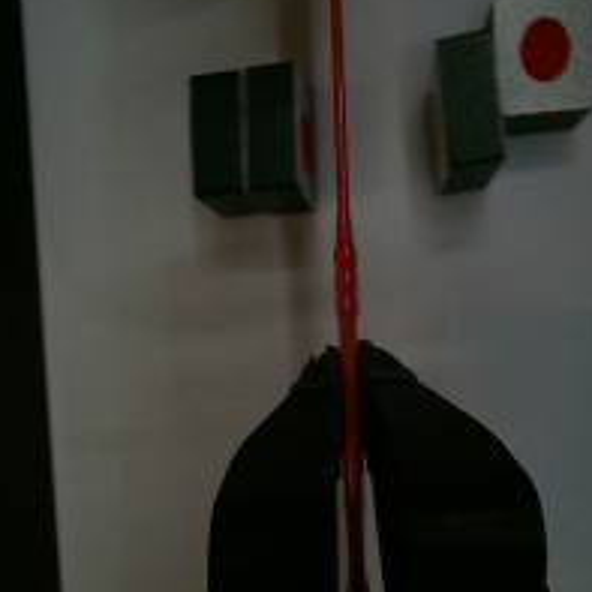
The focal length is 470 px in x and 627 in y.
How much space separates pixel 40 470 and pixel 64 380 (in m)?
0.037

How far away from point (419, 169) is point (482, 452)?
0.478 feet

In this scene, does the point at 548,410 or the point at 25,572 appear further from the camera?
the point at 25,572

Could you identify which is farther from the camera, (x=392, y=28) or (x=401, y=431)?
(x=392, y=28)

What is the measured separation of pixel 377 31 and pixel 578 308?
12.7cm

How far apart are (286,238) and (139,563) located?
0.138 m

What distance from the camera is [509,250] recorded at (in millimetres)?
198

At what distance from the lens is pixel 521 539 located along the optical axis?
2.69 inches

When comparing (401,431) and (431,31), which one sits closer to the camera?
(401,431)

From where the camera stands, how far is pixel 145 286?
23.6cm

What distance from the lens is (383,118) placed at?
0.212m

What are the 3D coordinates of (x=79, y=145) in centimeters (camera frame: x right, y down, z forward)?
(-11.0, -5.7, 24.8)

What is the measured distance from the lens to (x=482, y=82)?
0.169 meters

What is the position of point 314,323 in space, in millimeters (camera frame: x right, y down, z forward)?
(9, 9, 216)

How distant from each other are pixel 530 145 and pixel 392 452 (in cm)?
15.8

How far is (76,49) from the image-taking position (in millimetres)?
251

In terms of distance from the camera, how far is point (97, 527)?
0.235 meters

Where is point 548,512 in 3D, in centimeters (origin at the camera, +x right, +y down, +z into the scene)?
(10.7, 6.8, 18.9)

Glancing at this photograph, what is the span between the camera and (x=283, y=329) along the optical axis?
21.9 centimetres

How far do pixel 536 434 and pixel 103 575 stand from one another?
21.0cm

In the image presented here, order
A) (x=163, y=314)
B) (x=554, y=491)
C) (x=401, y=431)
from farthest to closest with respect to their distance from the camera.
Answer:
1. (x=163, y=314)
2. (x=554, y=491)
3. (x=401, y=431)

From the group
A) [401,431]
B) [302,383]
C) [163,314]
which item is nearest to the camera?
[401,431]

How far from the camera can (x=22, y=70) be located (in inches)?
10.15
